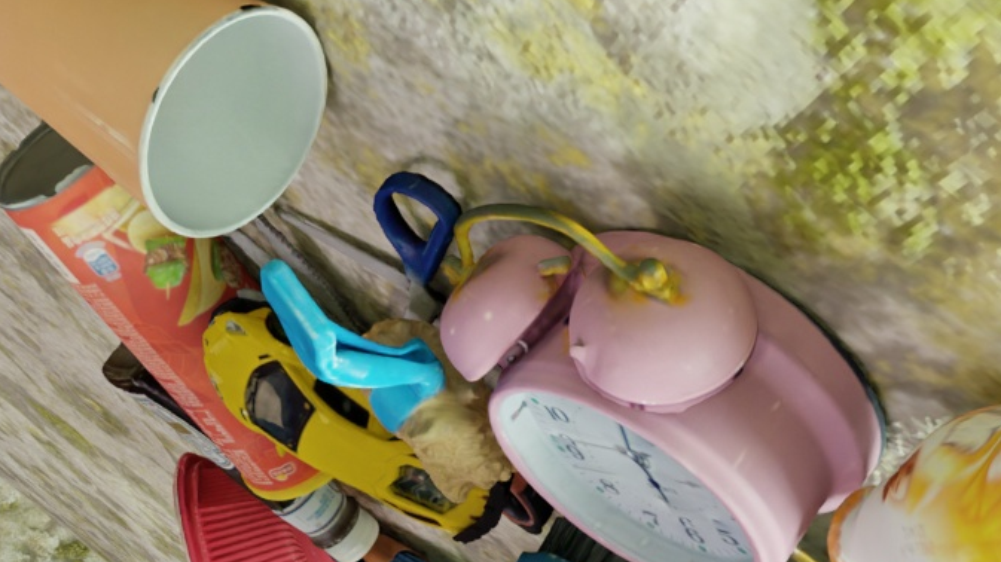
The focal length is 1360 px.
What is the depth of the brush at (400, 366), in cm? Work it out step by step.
Edges: (271, 260), (510, 479)
Real span across the view ≈ 10.6 cm
Span in the image = √((510 − 271)² + (479 − 260)²) = 324 px
Distance from the camera = focal length × real span ÷ span in the image = 1360 × 10.6 ÷ 324 = 44.5 cm
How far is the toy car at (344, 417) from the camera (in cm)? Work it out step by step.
Edges: (206, 327), (483, 536)
Real span across the view ≈ 15.4 cm
Span in the image = √((483 − 206)² + (536 − 327)²) = 347 px
Distance from the camera = focal length × real span ÷ span in the image = 1360 × 15.4 ÷ 347 = 60.4 cm
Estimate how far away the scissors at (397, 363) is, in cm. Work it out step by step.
Edges: (230, 306), (544, 525)
Real span across the view ≈ 18.1 cm
Span in the image = √((544 − 230)² + (525 − 306)²) = 383 px
Distance from the camera = focal length × real span ÷ span in the image = 1360 × 18.1 ÷ 383 = 64.3 cm
